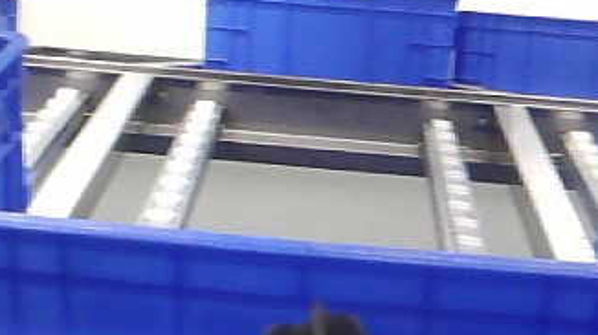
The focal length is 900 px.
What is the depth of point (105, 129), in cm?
101.0
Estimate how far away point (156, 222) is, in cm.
85.4
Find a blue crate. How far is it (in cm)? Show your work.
Location: (266, 26)
Edge pixels: (207, 23), (454, 43)
Size in pixels = √((454 - 207)² + (43 - 23)²) = 248 px
Physical size ≈ 42.0 cm
Distance = focal length × physical size / size in pixels = 900 × 42.0 / 248 = 152.4 cm
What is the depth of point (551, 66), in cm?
186.9
